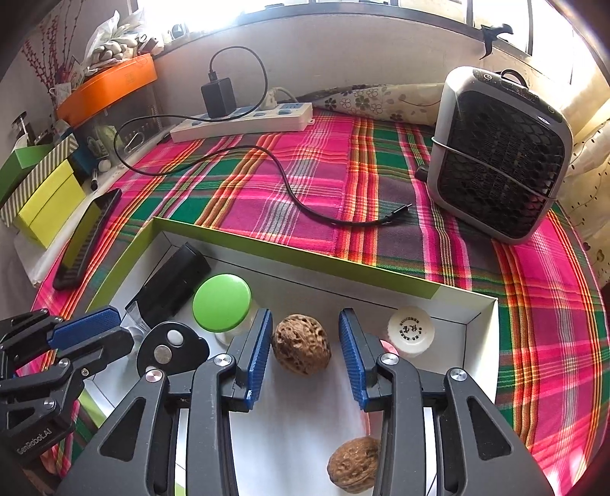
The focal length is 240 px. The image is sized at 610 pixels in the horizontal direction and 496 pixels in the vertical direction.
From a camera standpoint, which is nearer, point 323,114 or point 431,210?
point 431,210

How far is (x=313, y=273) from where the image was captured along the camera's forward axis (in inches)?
5.22

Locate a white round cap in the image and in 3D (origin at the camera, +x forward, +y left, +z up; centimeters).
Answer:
[411, 331], at (10.7, -5.5, -3.8)

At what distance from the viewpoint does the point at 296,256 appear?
12.7 cm

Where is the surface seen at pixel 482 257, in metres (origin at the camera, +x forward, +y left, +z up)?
(0.150, -0.145, -0.001)

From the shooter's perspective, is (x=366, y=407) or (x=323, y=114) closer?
(x=366, y=407)

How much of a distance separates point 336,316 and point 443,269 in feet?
0.287

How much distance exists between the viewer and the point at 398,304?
0.404 feet

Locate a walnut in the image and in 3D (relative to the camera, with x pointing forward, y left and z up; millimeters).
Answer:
[301, 343], at (103, 1, -40)

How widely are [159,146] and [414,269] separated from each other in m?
0.478

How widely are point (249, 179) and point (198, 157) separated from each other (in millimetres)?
132

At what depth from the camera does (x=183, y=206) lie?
21.7cm

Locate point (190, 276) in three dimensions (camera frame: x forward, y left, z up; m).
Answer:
(0.139, 0.073, -0.013)

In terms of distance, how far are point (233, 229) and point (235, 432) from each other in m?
0.149

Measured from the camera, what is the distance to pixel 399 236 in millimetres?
169

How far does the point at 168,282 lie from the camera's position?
0.128m

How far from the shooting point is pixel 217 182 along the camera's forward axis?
23.5 cm

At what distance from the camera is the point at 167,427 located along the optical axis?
50mm

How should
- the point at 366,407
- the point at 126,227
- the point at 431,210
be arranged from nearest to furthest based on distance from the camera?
the point at 366,407, the point at 431,210, the point at 126,227
